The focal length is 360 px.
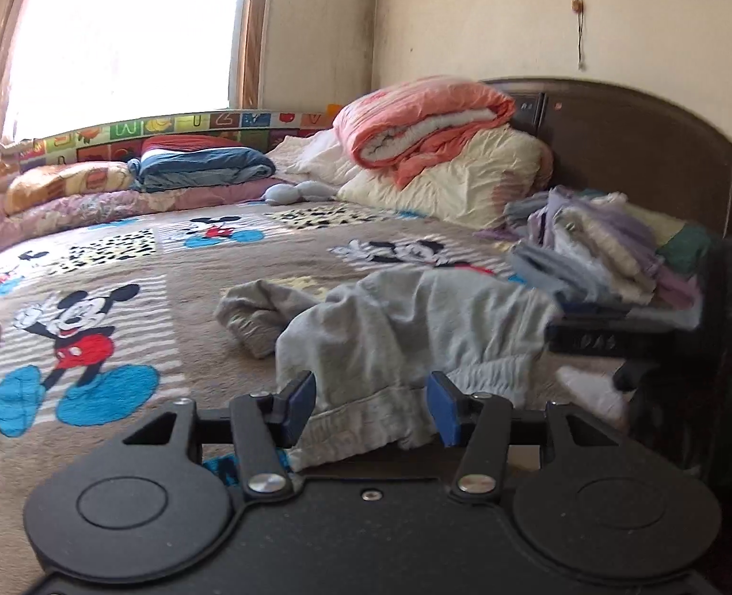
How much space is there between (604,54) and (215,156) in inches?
59.87

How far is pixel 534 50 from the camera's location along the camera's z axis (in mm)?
1048

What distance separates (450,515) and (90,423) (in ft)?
0.985

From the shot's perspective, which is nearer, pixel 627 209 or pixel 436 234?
pixel 627 209

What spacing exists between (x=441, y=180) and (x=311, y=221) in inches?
15.11

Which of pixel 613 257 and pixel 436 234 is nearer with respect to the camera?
pixel 613 257

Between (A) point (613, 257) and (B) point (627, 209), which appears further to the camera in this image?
(B) point (627, 209)

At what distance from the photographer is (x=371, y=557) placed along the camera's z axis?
43mm

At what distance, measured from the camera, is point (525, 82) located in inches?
43.16

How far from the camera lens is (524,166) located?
931 millimetres

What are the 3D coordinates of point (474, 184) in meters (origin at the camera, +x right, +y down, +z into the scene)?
(0.293, -0.307, 0.904)

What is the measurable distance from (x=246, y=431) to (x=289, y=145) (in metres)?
1.767

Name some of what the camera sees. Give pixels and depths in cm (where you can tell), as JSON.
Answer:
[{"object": "dark headboard", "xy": [634, 123], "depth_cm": 78.3}, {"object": "Mickey Mouse blanket", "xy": [132, 257]}, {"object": "grey knitted garment", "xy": [418, 324]}]

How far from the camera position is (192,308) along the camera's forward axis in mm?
416

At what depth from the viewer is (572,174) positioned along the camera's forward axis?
0.997 meters

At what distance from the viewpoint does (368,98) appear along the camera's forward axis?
1.171 meters

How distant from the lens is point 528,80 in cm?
108.2

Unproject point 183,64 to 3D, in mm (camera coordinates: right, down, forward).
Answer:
(-971, -1228, 1394)
